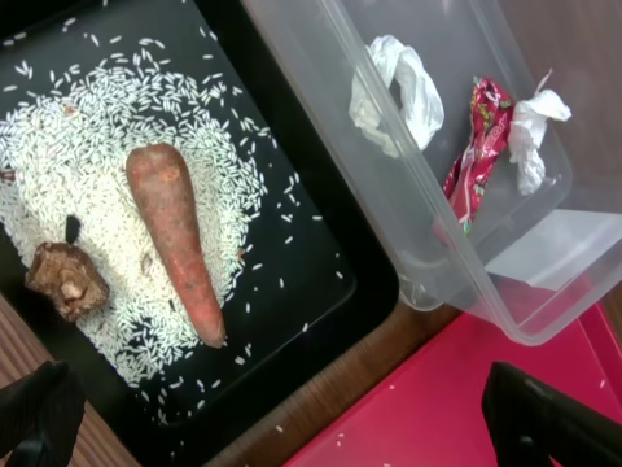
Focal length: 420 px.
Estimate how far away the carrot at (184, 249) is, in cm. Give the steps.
Real span ≈ 12.4 cm
Edges: (147, 147), (219, 346)
Span in the image = √((219 - 147)² + (346 - 147)²) = 212 px
Depth = focal length · real span / span in the image = 420 · 12.4 / 212 = 24.6 cm
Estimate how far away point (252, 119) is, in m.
0.275
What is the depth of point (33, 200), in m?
0.238
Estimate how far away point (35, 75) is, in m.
0.237
